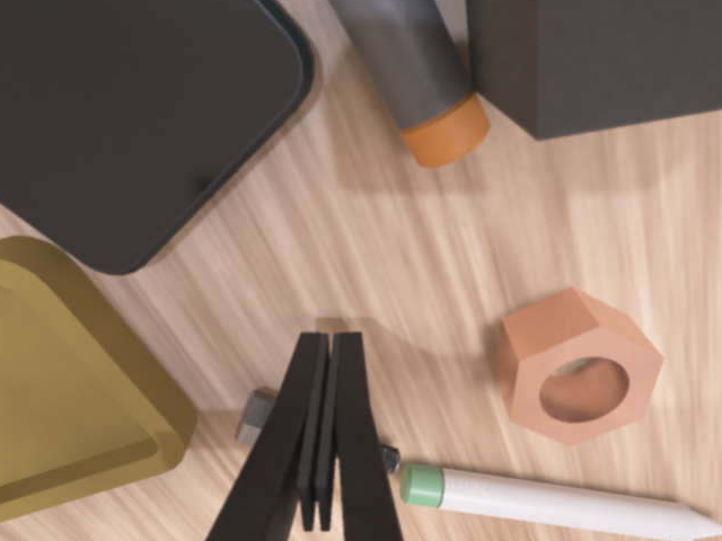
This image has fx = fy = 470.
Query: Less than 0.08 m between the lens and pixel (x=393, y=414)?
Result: No.
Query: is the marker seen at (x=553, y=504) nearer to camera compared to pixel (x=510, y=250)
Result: No.
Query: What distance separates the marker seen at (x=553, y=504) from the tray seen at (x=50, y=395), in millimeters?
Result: 147 mm.
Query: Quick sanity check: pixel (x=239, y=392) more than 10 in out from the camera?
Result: No.
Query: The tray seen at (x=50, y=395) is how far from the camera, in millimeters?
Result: 130 mm.
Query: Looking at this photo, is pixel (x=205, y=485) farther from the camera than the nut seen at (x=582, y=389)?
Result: Yes.
